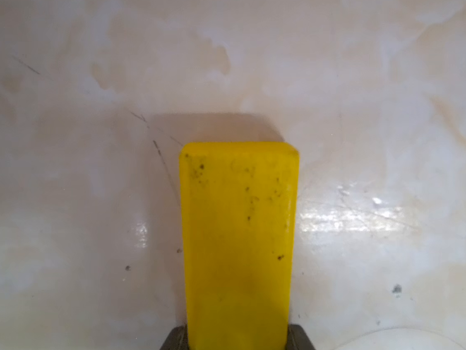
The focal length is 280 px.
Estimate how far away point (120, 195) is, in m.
0.08
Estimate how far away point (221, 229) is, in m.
0.07
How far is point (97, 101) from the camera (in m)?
0.07
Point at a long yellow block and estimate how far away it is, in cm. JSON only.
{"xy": [236, 178], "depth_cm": 6.8}
